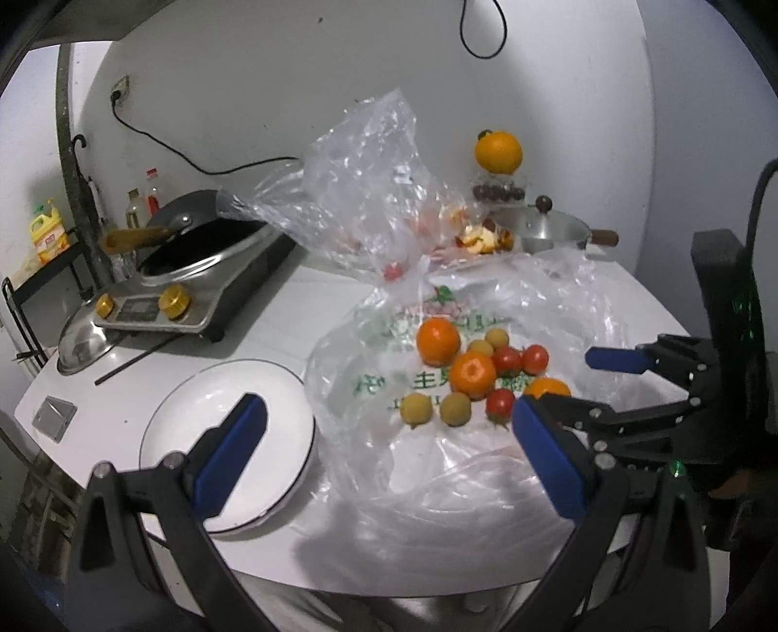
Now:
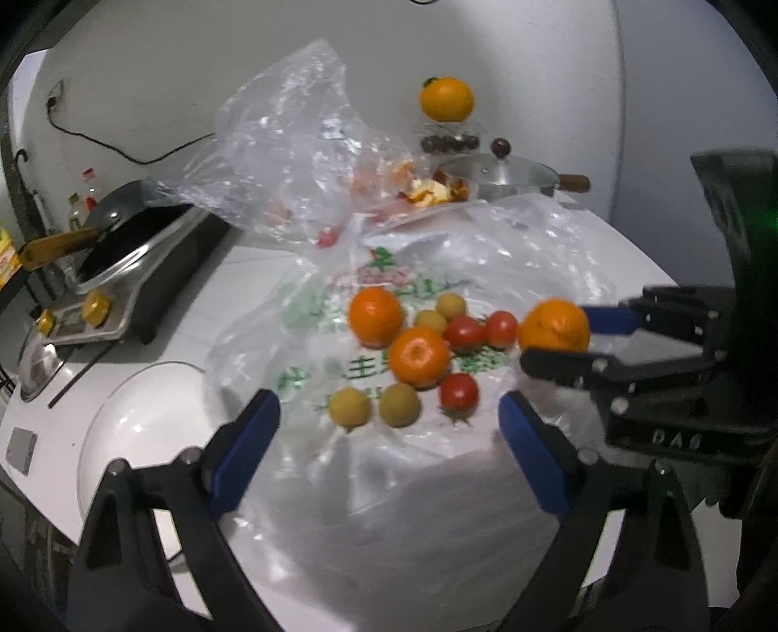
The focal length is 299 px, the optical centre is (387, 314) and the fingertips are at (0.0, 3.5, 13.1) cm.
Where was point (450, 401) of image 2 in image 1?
[495, 409]
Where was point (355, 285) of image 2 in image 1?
[420, 314]
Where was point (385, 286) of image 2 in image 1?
[445, 317]
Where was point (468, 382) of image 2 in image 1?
[508, 396]
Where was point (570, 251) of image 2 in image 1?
[592, 296]
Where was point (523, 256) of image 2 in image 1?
[556, 300]
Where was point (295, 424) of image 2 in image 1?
[370, 419]
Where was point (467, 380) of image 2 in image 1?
[507, 395]
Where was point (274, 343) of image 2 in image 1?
[350, 355]
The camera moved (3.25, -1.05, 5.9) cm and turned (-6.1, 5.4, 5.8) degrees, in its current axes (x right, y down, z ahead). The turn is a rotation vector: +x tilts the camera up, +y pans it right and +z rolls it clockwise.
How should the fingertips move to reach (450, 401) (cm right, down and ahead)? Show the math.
In image 1: (495, 409)
Lens distortion: too large to triangulate
Depth ~ 17.3 cm
Right of the camera ~ 3.8 cm
Down from the camera ~ 5.3 cm
From the fingertips = (right, down, depth) - fingertips = (3.8, 5.3, 17.3) - (0.0, 3.5, 13.1) = (3.8, 1.8, 4.2) cm
Would the fingertips close on that exact spot? no
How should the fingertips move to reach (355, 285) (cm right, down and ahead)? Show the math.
In image 1: (420, 314)
Lens distortion: small
Without the rotation = (420, 314) rotated by (6.1, -5.4, -5.8) degrees = (390, 280)
Shift in x = 390 - 355 = 35 px
Pixels from centre = 390 - 387 = 3 px
Depth = (focal length * move right - pixels from centre * move ahead) / shift = (299 * 3.25 - 3 * 5.9) / 35 = (971.75 - 17.7) / 35 = 954.05 / 35 = 27.3 cm
Right of the camera = (x - centre x) * depth / focal length = (355 - 387) * 27.3 / 299 = -2.9 cm
Down from the camera = (y - centre y) * depth / focal length = (285 - 314) * 27.3 / 299 = -2.6 cm
From the fingertips = (right, down, depth) - fingertips = (-2.9, -2.6, 27.3) - (0.0, 3.5, 13.1) = (-2.9, -6.1, 14.2) cm
Would the fingertips close on that exact spot? no
